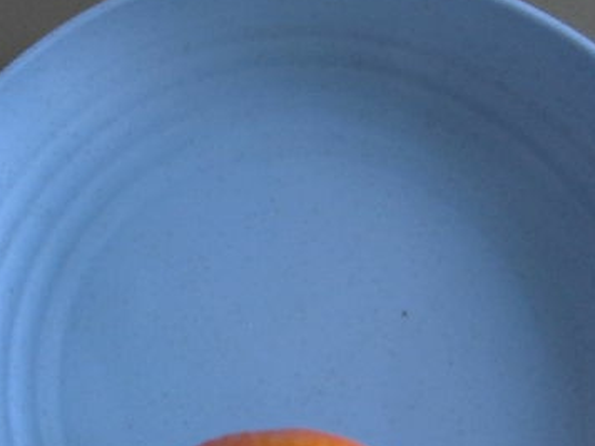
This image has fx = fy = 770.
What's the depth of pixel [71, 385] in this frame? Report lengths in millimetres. About 218 mm
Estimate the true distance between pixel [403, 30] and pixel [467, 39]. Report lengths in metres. About 0.016 m
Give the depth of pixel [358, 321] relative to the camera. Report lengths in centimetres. About 21.3 cm
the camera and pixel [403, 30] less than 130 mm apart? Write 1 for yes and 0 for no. 0
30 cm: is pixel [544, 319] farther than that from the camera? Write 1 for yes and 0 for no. 0
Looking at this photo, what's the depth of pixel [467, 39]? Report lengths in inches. About 7.7 in
